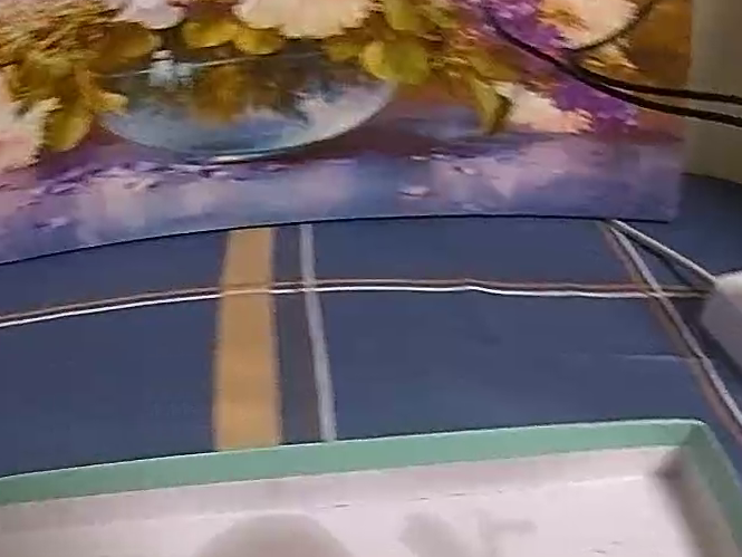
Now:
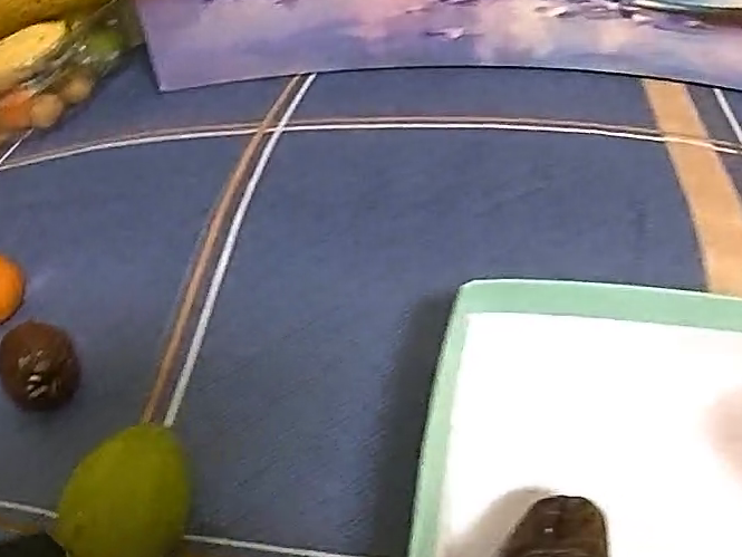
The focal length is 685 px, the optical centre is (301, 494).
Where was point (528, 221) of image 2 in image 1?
[70, 407]
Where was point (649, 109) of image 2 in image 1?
[222, 264]
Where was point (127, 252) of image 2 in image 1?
out of view
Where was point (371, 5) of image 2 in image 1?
out of view
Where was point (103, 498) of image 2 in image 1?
out of view
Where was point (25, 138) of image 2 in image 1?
out of view
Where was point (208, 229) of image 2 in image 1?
out of view
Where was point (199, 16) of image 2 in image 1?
out of view
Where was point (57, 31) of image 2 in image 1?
out of view
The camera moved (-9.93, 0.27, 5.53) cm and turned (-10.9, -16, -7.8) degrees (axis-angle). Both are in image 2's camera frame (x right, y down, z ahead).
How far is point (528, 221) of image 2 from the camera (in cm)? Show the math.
Same point in image 1: (70, 407)
Lens distortion: too large to triangulate
Depth ≈ 24.2 cm
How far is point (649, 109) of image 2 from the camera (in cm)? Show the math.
Same point in image 1: (222, 264)
Lens distortion: too large to triangulate
Depth ≈ 27.1 cm
